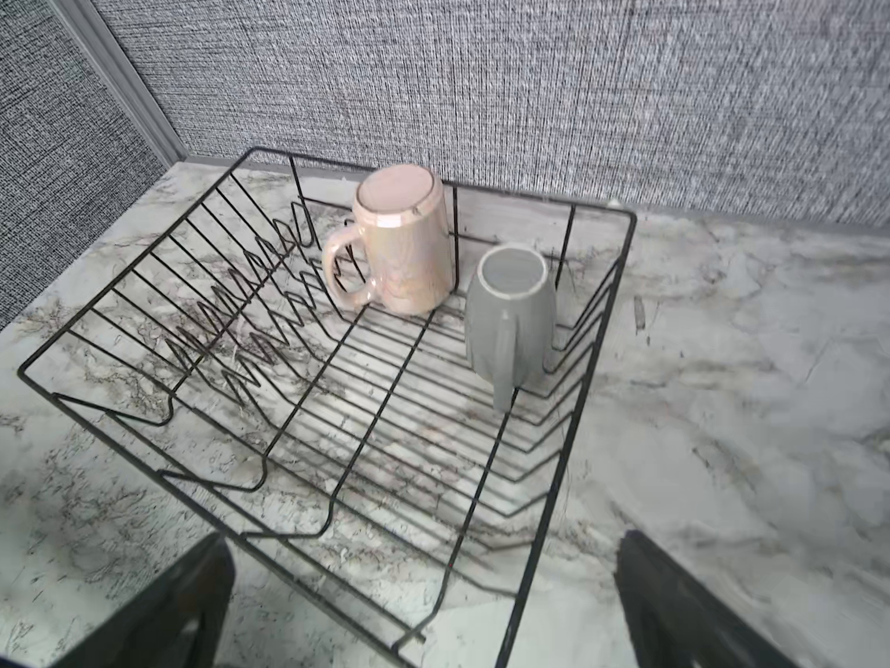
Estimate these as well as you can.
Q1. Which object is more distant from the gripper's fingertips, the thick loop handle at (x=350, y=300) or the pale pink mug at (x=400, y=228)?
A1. the thick loop handle

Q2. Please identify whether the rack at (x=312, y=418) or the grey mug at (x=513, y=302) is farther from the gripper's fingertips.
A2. the rack

